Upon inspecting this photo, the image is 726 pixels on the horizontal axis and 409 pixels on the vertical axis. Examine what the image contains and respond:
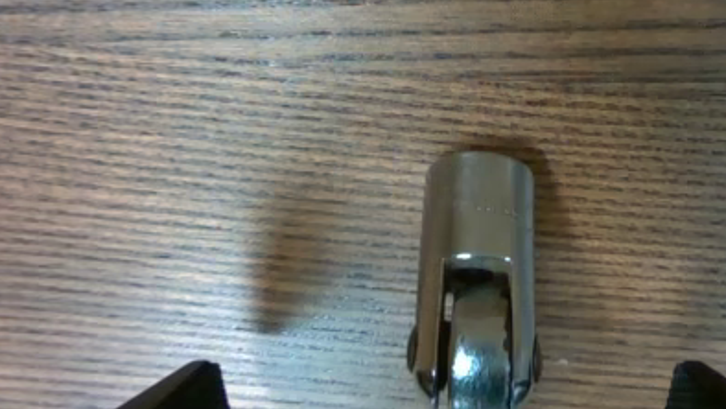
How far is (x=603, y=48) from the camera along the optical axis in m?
0.085

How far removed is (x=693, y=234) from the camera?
93 mm

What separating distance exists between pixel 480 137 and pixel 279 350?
0.183 feet

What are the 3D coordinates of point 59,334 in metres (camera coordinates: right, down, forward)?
(-0.057, 0.024, 0.123)

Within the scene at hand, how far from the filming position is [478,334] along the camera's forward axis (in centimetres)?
7.2

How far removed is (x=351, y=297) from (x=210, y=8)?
0.175 ft

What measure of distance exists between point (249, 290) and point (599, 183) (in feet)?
0.211

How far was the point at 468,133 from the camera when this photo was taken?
9.4 cm

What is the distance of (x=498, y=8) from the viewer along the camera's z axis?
8.6 centimetres

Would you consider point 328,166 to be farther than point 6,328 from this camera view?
No

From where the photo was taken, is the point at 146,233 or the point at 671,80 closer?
the point at 671,80

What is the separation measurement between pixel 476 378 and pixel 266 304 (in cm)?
5.2

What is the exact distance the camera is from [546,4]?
0.276 feet

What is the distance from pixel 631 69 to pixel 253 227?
6.7cm

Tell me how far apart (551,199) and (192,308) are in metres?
0.068

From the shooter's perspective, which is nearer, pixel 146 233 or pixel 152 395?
pixel 152 395

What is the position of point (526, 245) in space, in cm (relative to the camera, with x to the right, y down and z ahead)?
(2.2, 0.6, 8.0)

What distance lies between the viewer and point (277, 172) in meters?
0.102

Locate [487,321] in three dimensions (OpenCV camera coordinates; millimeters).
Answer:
(15, 14, 72)

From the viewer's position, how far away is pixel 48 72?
0.336ft

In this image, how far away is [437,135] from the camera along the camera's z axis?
95 millimetres
